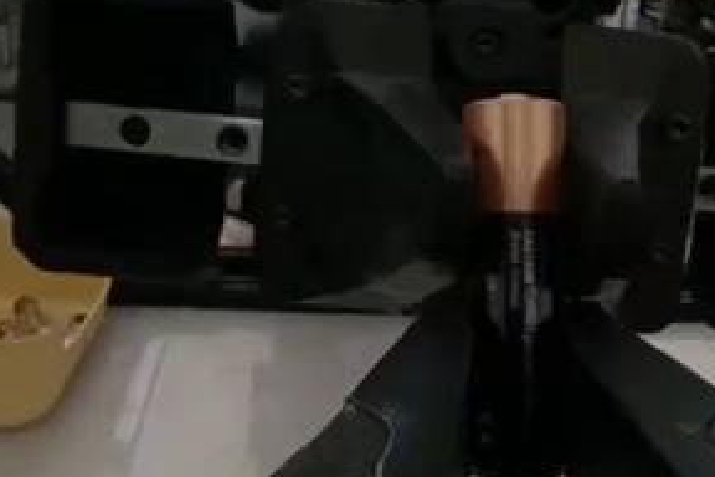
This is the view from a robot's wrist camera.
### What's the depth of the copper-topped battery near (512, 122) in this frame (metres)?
~0.103 m

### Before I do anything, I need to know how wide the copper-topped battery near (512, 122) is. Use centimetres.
~1.2 cm

